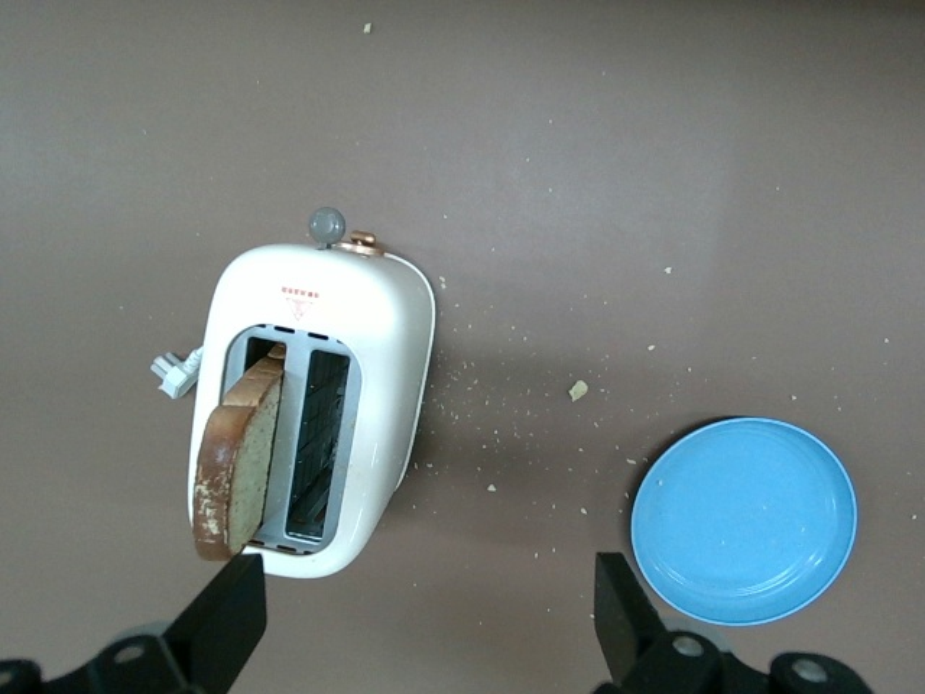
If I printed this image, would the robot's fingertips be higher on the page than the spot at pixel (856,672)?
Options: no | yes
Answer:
yes
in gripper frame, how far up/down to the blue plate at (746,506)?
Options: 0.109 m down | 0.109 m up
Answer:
0.109 m down
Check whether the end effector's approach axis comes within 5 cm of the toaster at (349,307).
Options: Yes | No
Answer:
No
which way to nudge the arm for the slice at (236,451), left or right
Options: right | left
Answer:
left
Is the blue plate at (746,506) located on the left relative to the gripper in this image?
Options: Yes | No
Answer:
No
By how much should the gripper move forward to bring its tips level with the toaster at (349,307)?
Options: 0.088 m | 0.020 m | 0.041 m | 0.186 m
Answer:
0.186 m
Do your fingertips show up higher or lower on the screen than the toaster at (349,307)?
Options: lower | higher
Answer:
lower
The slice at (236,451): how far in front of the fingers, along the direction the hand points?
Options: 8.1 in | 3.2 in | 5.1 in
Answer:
5.1 in
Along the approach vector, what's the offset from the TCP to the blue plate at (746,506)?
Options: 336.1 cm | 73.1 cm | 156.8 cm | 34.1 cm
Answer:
34.1 cm
